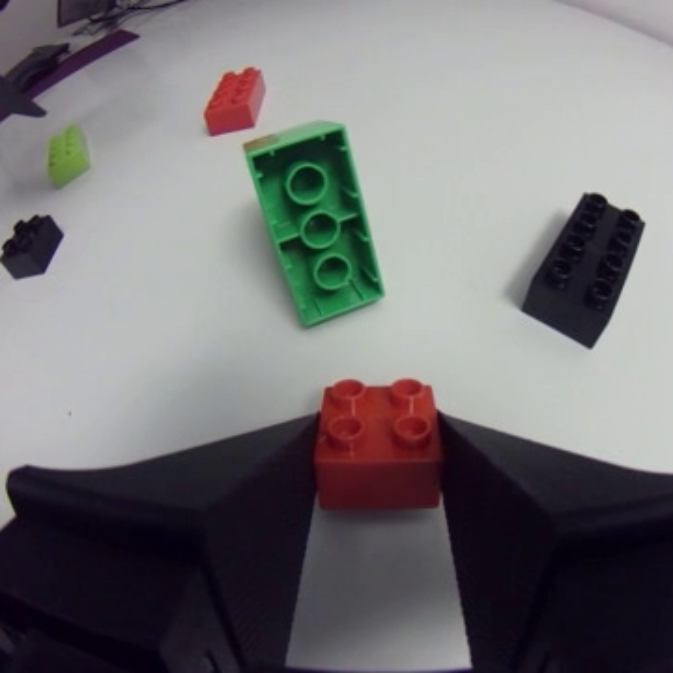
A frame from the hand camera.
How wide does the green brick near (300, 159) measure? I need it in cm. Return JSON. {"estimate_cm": 3.2}
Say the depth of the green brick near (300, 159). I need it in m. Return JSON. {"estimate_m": 0.125}
